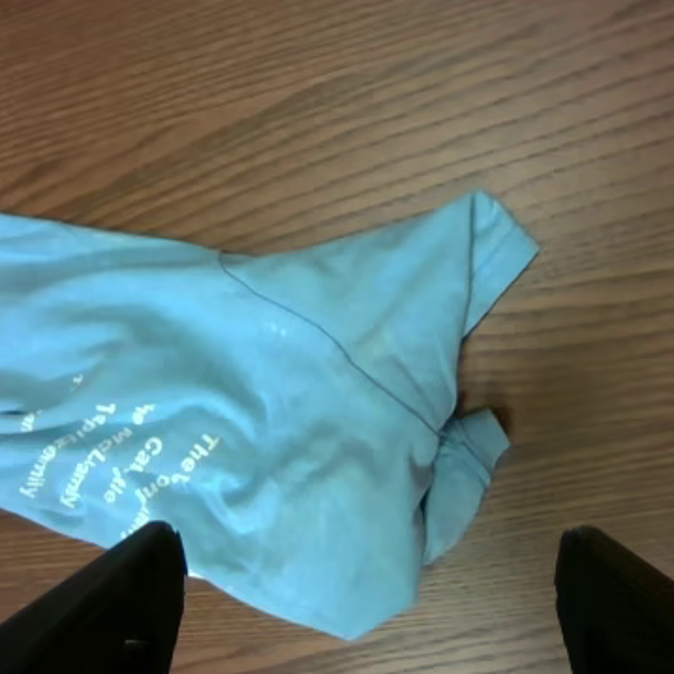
[request] I want to know how far the blue cloth @ column 96, row 380 is from the camera. (in centimetres) Tell me briefly.
[reply] Its depth is about 30.0 centimetres.
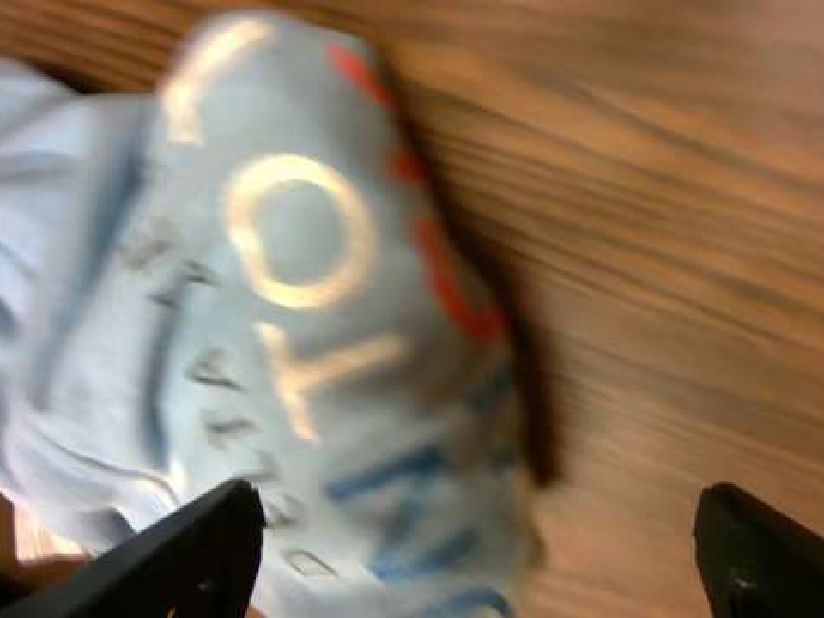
[request] I want to know how far the cloth @ column 217, row 315 is from the camera. (in centimetres) Tell me briefly.
[reply] Its depth is about 13.9 centimetres.
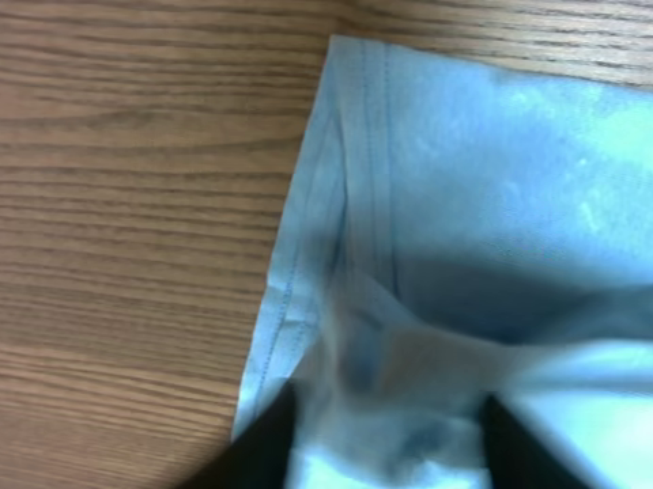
[request] I want to know how far the cloth @ column 565, row 223 is from the camera. (in centimetres) Tell me briefly.
[reply] Its depth is about 15.4 centimetres.
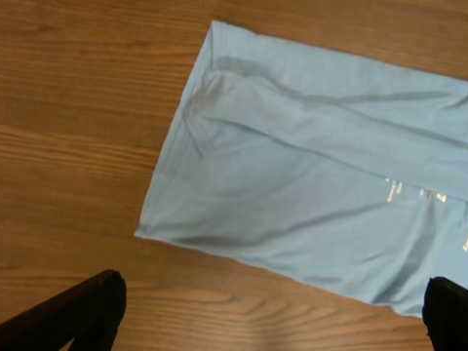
[request] I want to know how far the cloth @ column 357, row 174 is from the camera. (in centimetres) Tell me briefly.
[reply] Its depth is about 38.0 centimetres.
